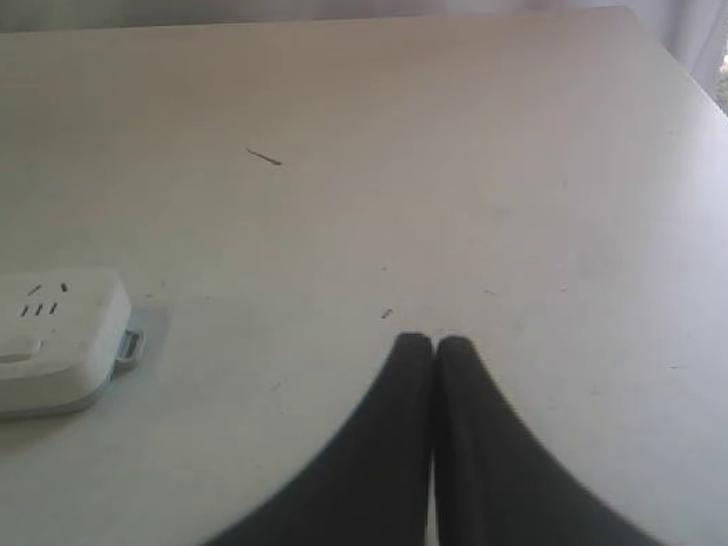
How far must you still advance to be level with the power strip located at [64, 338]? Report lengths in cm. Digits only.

16.0

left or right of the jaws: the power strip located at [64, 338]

left

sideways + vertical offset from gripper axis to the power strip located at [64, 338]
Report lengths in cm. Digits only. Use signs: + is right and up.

(-16.0, -9.2)

